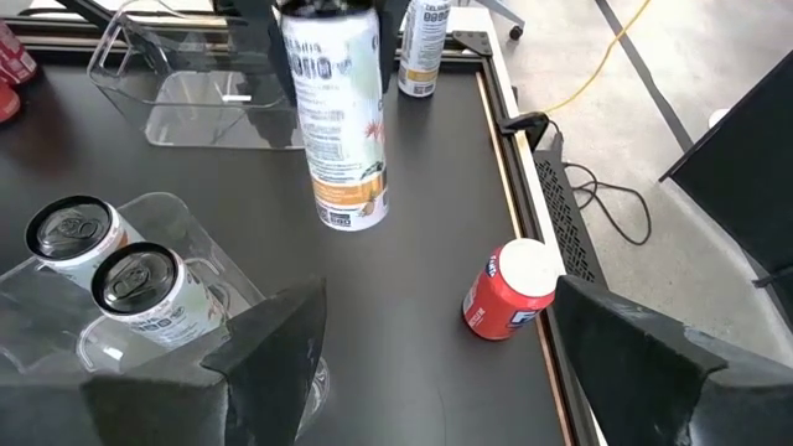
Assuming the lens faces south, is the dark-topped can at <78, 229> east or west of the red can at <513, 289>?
east
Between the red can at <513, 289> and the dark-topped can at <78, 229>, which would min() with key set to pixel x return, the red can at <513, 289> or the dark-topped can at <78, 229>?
the dark-topped can
